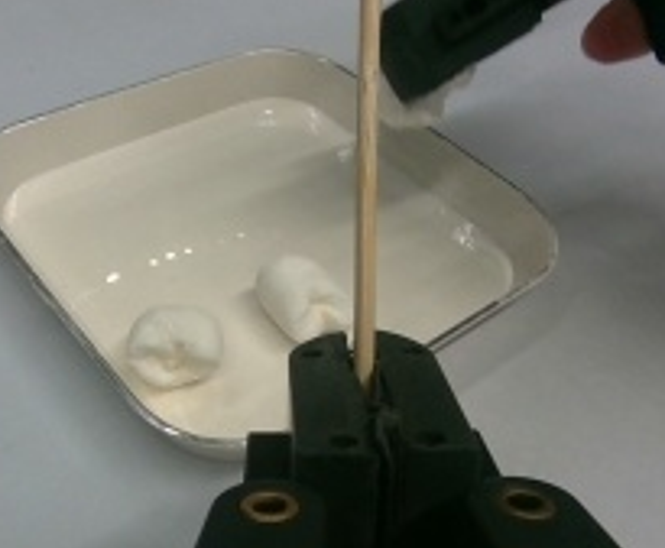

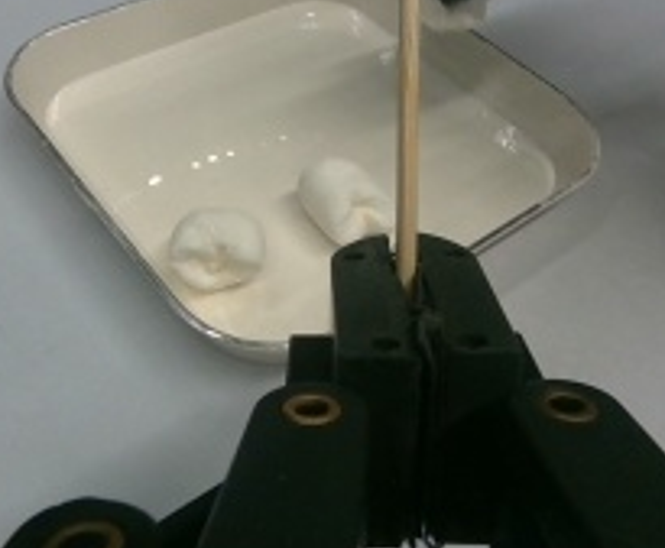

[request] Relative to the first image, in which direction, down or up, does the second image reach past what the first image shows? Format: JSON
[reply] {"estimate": "down"}
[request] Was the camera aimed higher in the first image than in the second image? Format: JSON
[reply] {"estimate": "yes"}
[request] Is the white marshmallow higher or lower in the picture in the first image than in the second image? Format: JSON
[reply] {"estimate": "lower"}
